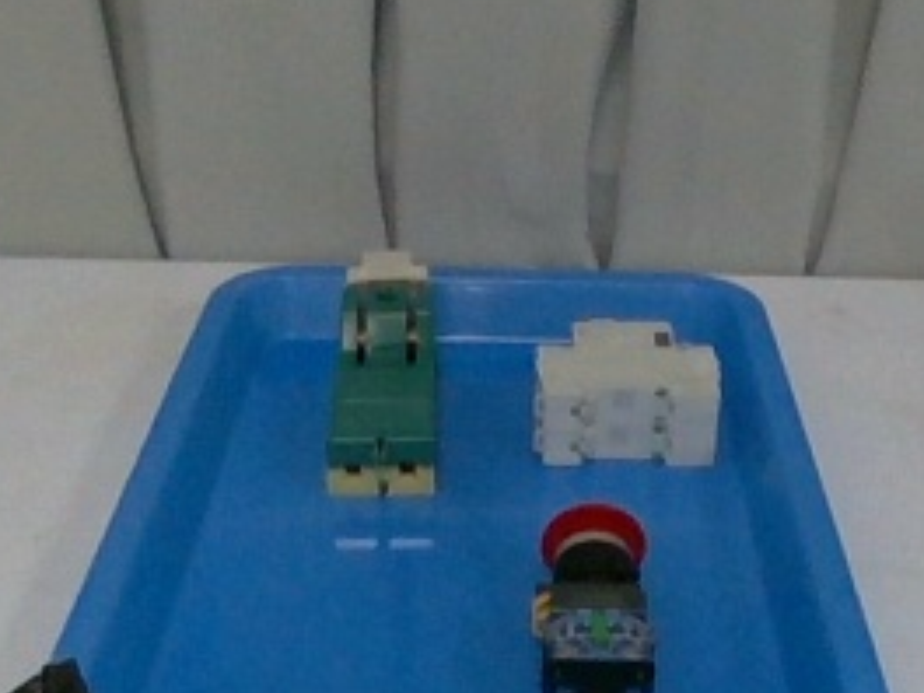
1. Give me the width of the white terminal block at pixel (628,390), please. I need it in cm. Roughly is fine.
8 cm
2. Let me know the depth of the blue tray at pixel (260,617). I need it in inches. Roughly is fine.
20 in
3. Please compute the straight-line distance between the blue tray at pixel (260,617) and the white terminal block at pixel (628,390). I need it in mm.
177 mm
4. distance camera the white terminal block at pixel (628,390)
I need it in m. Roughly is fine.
0.58 m
